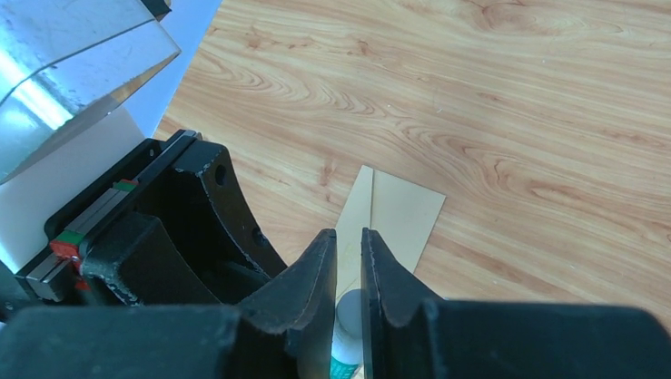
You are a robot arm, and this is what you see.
> Out of point (602, 24) and point (370, 300), which is closer in?
Point (370, 300) is the nearer one.
> Camera distance of point (147, 341) (mm)?
Estimated at 33 mm.
> Work out how far point (83, 285) is from the camera's viewpoint. Answer in mm.
112 mm, roughly.
> depth of point (291, 218) relative to point (592, 89), how much more
Answer in mm.
Around 104 mm, I think.
> Along the viewing direction, how far away is point (16, 329) (mm)?
That's 34 mm.
> Any idea how far point (370, 300) is from point (16, 329) (mm)?
Just about 62 mm.
